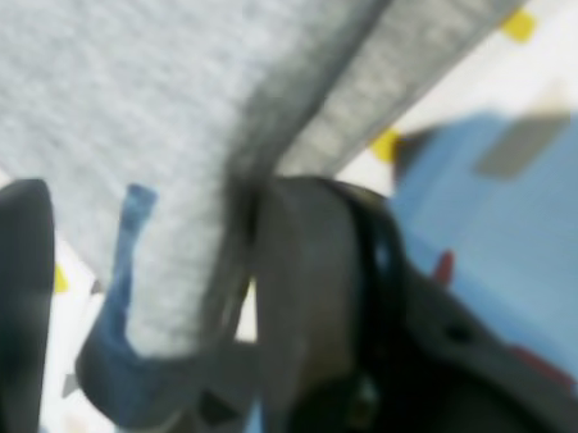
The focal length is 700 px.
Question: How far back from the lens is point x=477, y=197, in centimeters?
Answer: Approximately 10.1 cm

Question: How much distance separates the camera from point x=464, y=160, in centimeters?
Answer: Approximately 10.2 cm

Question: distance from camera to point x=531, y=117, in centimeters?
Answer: Approximately 9.8 cm

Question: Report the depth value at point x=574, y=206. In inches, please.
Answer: Approximately 3.8 in

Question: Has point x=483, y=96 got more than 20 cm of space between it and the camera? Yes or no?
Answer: No

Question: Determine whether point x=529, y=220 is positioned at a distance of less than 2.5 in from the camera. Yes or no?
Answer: No

